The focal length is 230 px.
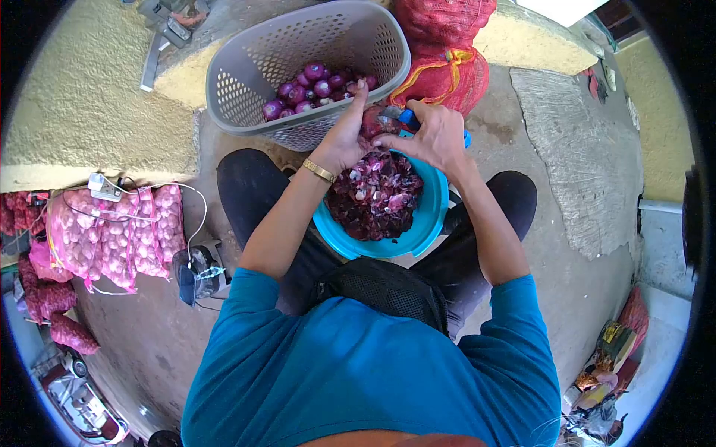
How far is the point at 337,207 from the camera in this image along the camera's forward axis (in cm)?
70.2

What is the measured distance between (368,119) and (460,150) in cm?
13.7

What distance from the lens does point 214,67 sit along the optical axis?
0.38 meters

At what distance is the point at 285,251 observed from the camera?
0.32 metres

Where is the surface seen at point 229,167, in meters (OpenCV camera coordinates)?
(-0.191, -0.091, 0.325)

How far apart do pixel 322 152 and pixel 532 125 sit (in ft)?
3.37

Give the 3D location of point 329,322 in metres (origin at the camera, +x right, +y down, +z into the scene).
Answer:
(-0.026, 0.126, 0.275)

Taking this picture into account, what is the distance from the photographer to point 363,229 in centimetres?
73.7

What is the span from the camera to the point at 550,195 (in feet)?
2.49

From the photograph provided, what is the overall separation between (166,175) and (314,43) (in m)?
0.67

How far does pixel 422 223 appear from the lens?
2.298 feet

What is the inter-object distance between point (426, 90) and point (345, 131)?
458 millimetres

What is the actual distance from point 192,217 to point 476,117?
126.5cm

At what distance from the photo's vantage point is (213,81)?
0.39 metres

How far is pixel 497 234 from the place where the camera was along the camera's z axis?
0.28 m

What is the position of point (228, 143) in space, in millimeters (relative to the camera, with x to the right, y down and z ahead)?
(-501, -334, 823)

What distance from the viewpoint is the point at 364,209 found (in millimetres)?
705
